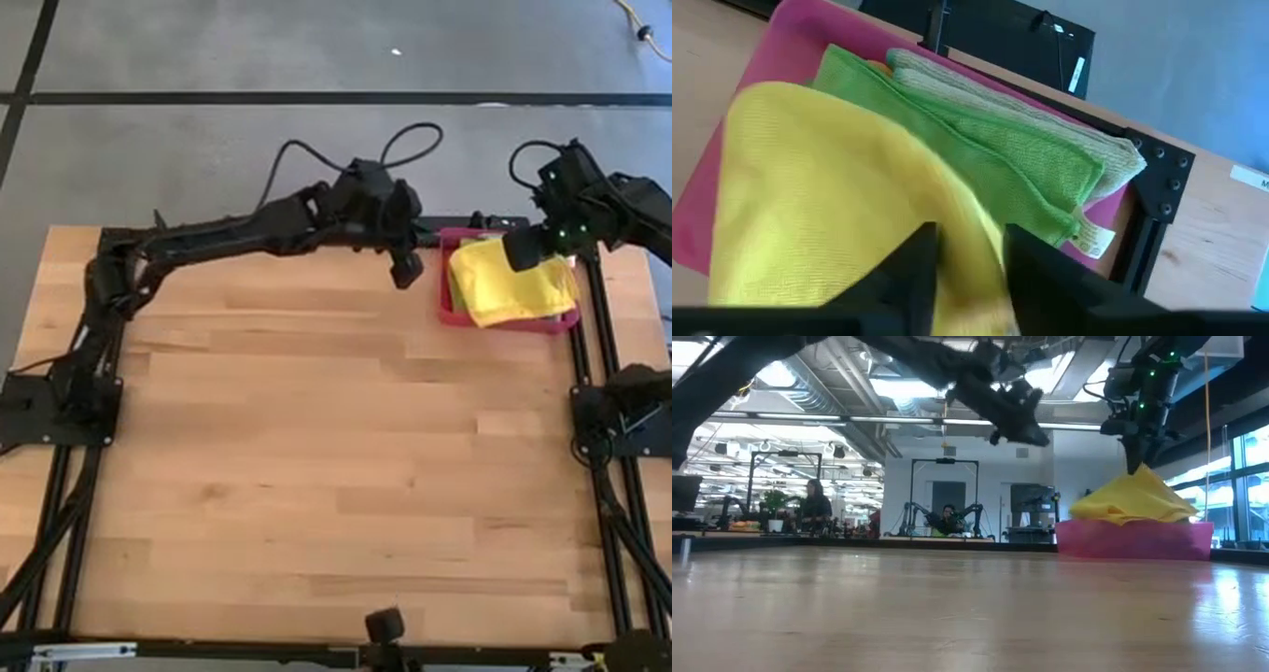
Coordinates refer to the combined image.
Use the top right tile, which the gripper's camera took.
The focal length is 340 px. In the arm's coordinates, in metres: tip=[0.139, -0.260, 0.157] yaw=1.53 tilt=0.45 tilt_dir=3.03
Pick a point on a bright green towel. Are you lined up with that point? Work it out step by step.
Bright green towel: pixel (984, 139)
Spot straight below the gripper: (972, 242)
Offset right in the image ≈ 0.019 m
Offset up in the image ≈ 0.055 m
Image right, in the arm's axes = (cos(yaw), sin(yaw)) = (cos(1.53), sin(1.53)) = (0.041, 0.999)
Image up, in the arm's axes = (-sin(yaw), cos(yaw)) = (-0.999, 0.041)
Move = offset right × image right + offset up × image up = 0.019 × (0.041, 0.999) + 0.055 × (-0.999, 0.041) = (-0.054, 0.021) m
Target = tip + move = (0.139, -0.260) + (-0.054, 0.021) = (0.085, -0.239) m
Length of the move = √((-0.054)² + 0.021²) = 0.058 m
Lined up (within 0.02 m)? 0.058 ≥ 0.02, so no
